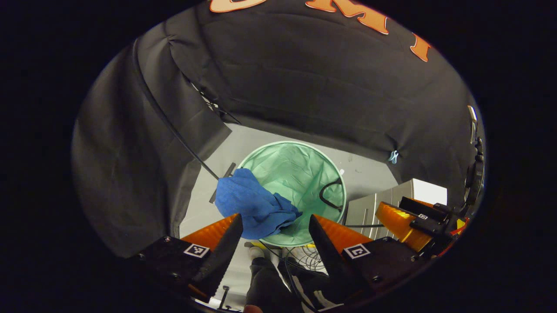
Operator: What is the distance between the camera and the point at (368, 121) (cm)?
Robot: 62.3 centimetres.
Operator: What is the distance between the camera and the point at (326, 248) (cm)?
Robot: 8.7 centimetres.
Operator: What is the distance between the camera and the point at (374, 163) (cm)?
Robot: 92.9 centimetres.
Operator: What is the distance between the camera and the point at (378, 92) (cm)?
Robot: 43.8 centimetres.
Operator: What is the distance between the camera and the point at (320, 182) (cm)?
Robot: 45.8 centimetres.
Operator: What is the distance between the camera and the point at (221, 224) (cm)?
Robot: 11.6 centimetres.
